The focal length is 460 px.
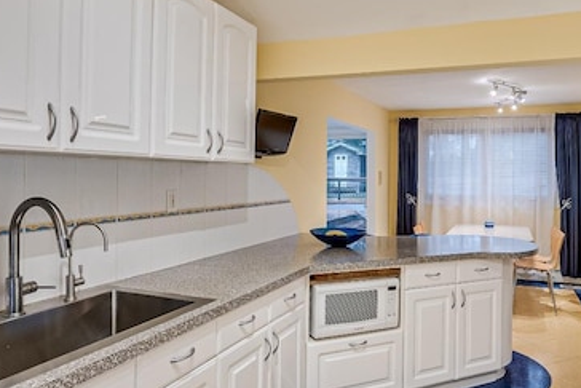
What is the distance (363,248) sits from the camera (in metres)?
2.96

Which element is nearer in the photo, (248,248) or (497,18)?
(497,18)

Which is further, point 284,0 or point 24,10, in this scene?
point 284,0

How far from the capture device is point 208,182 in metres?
2.71

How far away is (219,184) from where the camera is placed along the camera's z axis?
2815mm

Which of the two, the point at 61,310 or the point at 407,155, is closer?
the point at 61,310

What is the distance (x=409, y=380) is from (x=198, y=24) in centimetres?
221

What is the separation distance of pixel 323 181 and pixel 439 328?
1896mm

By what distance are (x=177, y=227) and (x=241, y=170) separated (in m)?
0.68

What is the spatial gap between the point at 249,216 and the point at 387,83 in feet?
7.70

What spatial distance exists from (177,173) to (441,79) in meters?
2.91

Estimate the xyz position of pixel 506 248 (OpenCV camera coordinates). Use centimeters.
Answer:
(141, 35, 284)

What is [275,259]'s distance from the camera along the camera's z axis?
2.60 metres

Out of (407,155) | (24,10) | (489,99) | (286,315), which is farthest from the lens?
(407,155)

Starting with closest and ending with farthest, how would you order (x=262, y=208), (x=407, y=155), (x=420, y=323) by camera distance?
(x=420, y=323) < (x=262, y=208) < (x=407, y=155)

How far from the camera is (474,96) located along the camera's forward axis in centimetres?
515

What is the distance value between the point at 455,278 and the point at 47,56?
2282mm

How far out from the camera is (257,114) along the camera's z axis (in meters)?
2.75

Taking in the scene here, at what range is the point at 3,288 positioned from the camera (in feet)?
5.58

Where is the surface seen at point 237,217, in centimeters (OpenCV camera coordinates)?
(-31, 14, 297)

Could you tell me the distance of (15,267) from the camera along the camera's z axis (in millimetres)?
1644

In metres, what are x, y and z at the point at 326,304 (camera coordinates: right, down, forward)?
(0.21, 0.58, 2.47)

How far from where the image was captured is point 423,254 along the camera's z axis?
265 cm
